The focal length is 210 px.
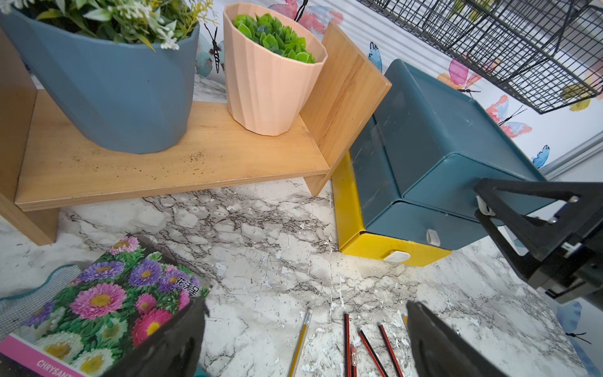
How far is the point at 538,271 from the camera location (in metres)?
0.18

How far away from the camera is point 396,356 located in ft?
0.98

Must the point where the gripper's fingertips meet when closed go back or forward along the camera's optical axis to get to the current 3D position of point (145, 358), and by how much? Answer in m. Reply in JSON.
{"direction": "back", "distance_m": 0.029}

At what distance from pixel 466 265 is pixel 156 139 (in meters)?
0.61

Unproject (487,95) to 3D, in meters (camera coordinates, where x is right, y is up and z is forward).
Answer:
(0.430, 0.213, 0.496)

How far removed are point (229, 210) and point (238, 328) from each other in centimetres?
15.1

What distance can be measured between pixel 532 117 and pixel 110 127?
819mm

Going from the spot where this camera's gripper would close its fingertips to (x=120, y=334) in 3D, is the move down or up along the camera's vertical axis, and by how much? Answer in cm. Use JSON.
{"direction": "down", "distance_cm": 7.2}

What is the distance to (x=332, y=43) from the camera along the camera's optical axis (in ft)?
1.03

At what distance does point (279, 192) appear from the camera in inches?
15.17

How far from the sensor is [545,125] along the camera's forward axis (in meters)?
0.53

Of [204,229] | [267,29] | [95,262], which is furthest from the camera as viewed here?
[204,229]

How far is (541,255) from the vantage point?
152 mm

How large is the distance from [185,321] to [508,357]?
545mm

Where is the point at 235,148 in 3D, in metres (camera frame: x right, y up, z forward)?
(-0.097, 0.059, 0.300)

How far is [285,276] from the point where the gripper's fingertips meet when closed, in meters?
0.22

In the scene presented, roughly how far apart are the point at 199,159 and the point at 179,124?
43 millimetres

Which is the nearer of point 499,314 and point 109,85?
point 109,85

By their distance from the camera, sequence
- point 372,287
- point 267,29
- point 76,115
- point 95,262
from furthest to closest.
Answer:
point 372,287 > point 267,29 > point 95,262 > point 76,115

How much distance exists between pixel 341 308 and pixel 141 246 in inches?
10.64

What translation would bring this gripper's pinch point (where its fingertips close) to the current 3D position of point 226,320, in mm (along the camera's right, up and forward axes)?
(-91, -90, 153)

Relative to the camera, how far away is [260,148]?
319 millimetres

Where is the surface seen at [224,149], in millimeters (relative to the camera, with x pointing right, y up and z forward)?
(-110, 56, 292)

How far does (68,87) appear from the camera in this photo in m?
0.16

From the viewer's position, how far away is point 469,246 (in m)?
0.51

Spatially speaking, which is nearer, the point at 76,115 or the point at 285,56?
the point at 76,115
